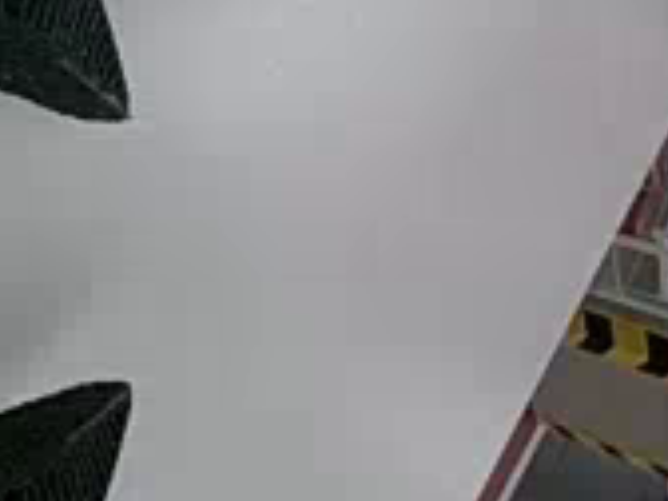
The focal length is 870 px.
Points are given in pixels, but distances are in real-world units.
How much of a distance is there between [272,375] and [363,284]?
0.065 m

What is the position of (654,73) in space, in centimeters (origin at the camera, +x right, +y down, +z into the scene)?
(24.9, -13.8, 64.5)

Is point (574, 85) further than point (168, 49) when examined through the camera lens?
Yes

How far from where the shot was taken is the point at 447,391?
1.654ft

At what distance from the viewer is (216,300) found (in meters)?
0.319

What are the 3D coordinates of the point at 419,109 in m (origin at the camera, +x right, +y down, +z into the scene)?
(0.040, -0.064, 0.392)

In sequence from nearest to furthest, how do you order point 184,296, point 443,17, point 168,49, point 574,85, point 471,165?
point 168,49 < point 184,296 < point 443,17 < point 471,165 < point 574,85

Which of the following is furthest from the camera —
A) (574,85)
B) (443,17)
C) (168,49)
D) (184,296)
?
(574,85)

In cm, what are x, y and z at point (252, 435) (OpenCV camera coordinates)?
(-3.2, 7.6, 36.1)

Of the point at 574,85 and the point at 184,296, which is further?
the point at 574,85

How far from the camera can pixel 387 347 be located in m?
0.432

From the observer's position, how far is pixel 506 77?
453 mm

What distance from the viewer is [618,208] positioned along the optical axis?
663 millimetres

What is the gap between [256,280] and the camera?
33.3 cm

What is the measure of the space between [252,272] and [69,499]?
0.164m

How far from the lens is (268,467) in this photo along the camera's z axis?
37.7cm

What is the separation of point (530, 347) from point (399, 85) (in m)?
0.279

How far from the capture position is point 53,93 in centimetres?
19.1

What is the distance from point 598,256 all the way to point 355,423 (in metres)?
0.303

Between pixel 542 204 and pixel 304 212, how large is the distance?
0.792 ft

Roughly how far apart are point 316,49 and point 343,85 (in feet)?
0.079

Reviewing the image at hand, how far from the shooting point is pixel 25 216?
0.807 feet
